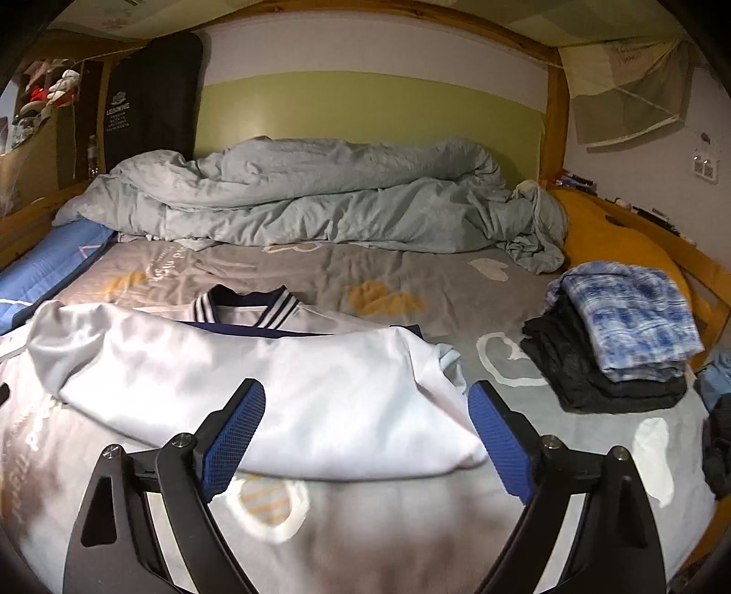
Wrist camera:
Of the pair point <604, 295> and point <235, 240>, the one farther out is point <235, 240>.
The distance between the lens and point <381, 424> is 21.5 centimeters.
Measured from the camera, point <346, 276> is 55.3 centimeters away.
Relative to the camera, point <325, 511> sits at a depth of 18.6 centimeters.
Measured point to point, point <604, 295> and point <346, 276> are 45.3 centimeters apart.
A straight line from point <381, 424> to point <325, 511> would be 9.1 centimeters long.
